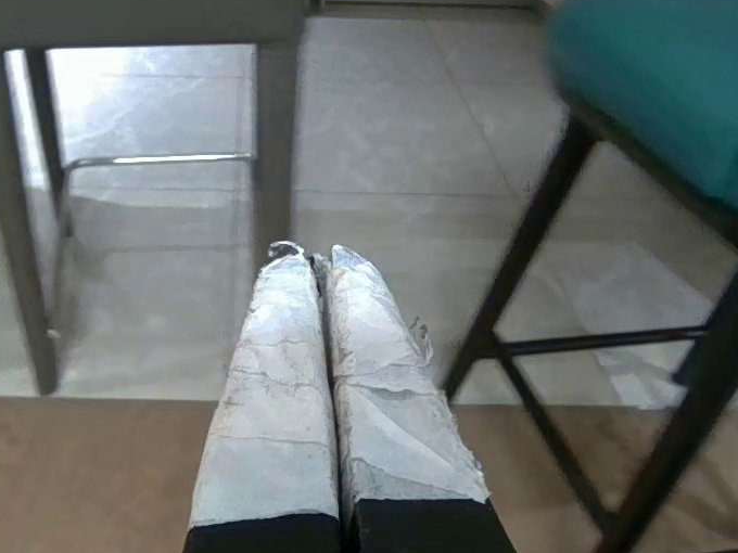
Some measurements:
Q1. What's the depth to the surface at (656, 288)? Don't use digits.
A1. four feet

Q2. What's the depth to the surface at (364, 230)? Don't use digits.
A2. five feet

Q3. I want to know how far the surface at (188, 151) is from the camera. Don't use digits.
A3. five feet

